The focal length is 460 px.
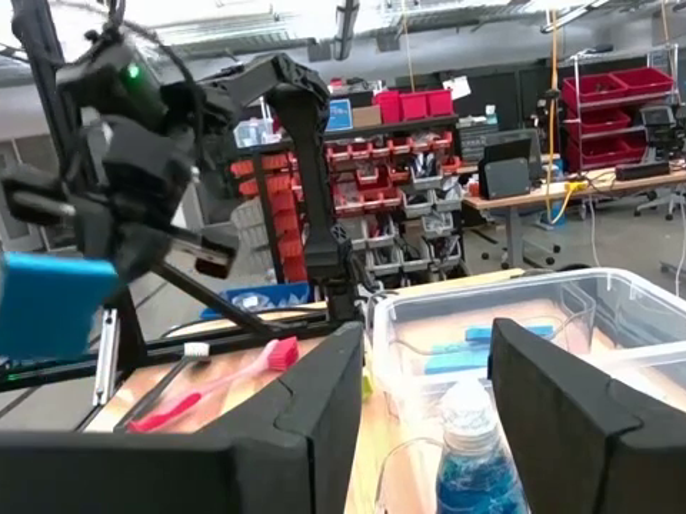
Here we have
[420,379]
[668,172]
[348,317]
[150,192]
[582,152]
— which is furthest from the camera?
[582,152]

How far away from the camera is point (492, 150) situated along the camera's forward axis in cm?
235.8

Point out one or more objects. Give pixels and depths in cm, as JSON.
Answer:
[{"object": "sponge", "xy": [47, 303], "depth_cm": 33.5}]

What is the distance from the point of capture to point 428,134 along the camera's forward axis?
7.646ft

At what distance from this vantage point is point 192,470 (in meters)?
0.036

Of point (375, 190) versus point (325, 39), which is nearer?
point (375, 190)

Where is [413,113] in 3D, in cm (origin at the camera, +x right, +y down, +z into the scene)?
(36.1, -72.6, 231.6)

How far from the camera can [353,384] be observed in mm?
87

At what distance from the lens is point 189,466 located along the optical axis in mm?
36

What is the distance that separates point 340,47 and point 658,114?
3102 millimetres

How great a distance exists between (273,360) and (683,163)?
8.778 ft

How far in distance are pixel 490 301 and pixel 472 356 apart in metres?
0.061

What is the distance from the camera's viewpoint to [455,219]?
2.460 m

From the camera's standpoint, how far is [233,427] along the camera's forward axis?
0.059m

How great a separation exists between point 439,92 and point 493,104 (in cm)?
252.2

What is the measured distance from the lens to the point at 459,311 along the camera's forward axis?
485 millimetres

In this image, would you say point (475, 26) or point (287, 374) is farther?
point (475, 26)

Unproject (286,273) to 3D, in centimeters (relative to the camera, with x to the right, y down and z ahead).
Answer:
(-34.3, 10.2, 290.5)
